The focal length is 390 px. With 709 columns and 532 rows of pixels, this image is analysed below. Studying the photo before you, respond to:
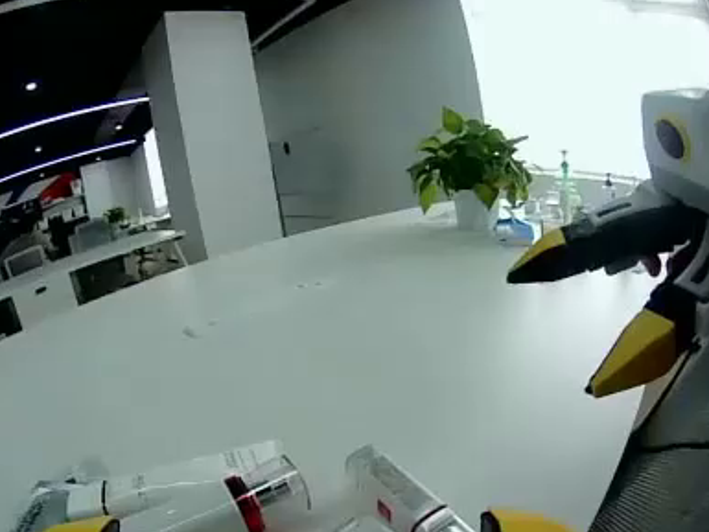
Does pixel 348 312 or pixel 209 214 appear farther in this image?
pixel 209 214

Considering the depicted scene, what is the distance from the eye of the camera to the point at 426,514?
193 mm

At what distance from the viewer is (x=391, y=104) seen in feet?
9.33

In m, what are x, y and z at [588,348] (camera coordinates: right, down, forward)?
(0.295, 0.086, 0.415)

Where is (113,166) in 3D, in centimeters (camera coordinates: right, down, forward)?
(-354.4, -169.4, 498.1)

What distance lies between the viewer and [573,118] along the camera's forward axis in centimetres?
201.2

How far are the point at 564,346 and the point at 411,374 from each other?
0.20m

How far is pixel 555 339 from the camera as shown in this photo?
0.45 metres

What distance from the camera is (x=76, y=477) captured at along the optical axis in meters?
0.26

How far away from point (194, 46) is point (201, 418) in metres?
2.92

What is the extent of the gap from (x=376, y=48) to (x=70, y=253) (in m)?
3.14

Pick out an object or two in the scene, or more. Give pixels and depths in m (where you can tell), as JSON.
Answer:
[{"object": "white tube", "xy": [172, 481], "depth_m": 0.234}, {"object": "potted plant", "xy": [472, 162], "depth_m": 1.069}, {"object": "white table", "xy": [297, 337], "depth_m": 0.529}, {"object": "red band", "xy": [245, 507]}]

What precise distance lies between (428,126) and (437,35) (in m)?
0.71

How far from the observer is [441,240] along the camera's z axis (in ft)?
3.45

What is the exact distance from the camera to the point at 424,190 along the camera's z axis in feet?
4.05

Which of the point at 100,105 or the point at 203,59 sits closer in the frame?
the point at 203,59

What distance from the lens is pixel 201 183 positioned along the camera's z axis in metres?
2.60

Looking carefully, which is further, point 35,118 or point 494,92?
point 35,118
